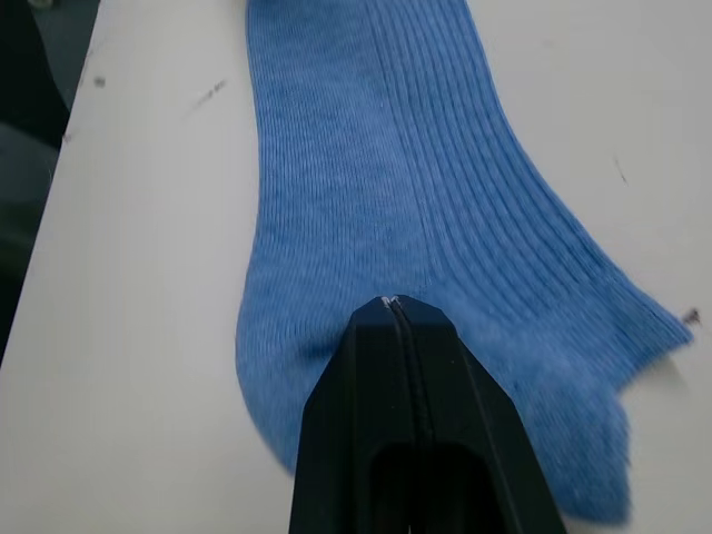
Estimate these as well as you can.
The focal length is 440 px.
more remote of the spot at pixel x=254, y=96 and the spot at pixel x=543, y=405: the spot at pixel x=254, y=96
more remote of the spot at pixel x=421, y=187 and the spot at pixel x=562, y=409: the spot at pixel x=421, y=187
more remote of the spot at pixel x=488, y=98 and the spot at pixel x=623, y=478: the spot at pixel x=488, y=98
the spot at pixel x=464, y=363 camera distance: 6.9 cm
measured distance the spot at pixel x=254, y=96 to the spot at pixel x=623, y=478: 13.9 cm
